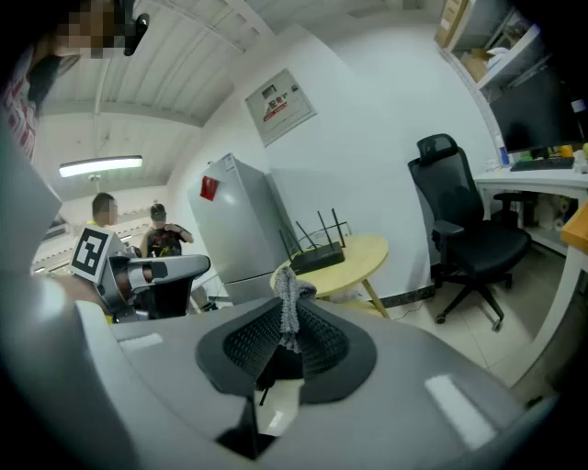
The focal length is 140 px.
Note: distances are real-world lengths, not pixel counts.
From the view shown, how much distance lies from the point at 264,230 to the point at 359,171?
0.689 m

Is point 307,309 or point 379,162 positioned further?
point 379,162

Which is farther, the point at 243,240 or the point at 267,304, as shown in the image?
the point at 243,240

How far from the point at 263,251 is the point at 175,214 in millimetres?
2107

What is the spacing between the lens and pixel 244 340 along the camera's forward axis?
60mm

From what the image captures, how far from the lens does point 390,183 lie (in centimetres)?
70.9

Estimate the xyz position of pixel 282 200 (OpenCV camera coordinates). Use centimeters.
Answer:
(-8.1, -23.1, 100.9)

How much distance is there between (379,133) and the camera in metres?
0.659

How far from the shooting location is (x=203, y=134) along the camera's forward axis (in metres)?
1.290

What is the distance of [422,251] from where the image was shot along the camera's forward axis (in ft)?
2.328

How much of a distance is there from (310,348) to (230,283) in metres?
0.962

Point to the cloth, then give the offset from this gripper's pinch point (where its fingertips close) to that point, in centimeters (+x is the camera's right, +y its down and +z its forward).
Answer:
(290, 292), offset (0.5, -0.5, -0.3)

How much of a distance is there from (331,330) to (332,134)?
3.294 ft

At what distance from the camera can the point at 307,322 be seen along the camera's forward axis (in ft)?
0.274

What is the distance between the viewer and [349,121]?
70.5 cm

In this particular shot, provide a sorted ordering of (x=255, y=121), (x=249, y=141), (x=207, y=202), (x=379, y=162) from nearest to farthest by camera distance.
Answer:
(x=379, y=162), (x=207, y=202), (x=255, y=121), (x=249, y=141)

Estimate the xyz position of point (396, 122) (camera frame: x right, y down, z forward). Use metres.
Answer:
(0.630, -0.669, 0.597)

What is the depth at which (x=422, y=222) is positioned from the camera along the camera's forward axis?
2.220 ft
